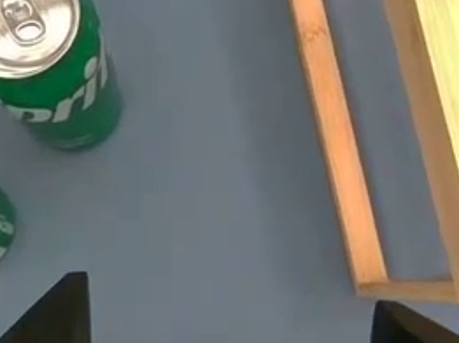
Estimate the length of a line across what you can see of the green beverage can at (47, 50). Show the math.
Physical size ~ 6.0 cm
Edge pixels: (0, 101), (92, 3)
Size in pixels = sqrt((92 - 0)**2 + (101 - 3)**2) = 134 px
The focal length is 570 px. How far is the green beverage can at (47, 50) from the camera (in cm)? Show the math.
Distance = focal length * physical size / size in pixels = 570 * 6.0 / 134 = 25.5 cm
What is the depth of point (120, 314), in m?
0.348
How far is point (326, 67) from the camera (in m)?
0.357
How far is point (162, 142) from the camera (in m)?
0.359
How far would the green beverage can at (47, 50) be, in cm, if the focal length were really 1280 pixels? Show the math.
Distance = focal length * physical size / size in pixels = 1280 * 6.0 / 134 = 57.3 cm
